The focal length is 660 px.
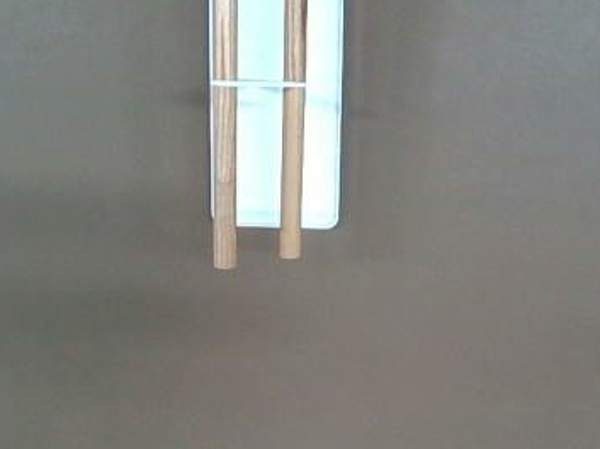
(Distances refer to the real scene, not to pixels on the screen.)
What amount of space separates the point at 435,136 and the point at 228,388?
0.288 metres

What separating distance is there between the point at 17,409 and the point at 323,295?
0.969ft

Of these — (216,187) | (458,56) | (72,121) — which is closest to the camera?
(216,187)

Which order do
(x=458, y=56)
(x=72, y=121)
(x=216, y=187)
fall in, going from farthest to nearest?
(x=72, y=121) > (x=458, y=56) > (x=216, y=187)

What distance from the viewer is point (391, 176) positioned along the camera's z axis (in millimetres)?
550

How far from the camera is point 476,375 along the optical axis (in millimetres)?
581

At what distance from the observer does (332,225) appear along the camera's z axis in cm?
55.6

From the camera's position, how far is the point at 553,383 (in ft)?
1.895

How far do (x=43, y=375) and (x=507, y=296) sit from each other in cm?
41.7

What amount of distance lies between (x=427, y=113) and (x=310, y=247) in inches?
5.91

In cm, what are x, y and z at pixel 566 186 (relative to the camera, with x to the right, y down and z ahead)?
(22.7, -3.3, 54.1)

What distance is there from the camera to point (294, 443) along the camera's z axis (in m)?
0.606

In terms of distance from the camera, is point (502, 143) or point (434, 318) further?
point (434, 318)

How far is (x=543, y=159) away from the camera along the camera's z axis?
0.538 metres

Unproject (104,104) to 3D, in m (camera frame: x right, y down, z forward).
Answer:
(-0.158, -0.098, 0.556)

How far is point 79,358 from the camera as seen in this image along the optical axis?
60.2 cm

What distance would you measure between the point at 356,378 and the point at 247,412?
0.340ft

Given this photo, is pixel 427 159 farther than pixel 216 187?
Yes

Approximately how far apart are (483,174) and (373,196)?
0.095 metres

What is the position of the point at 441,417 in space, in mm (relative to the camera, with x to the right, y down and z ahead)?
(130, 177, 591)

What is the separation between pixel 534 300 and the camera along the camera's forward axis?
0.563m

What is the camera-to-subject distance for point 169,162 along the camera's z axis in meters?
0.562
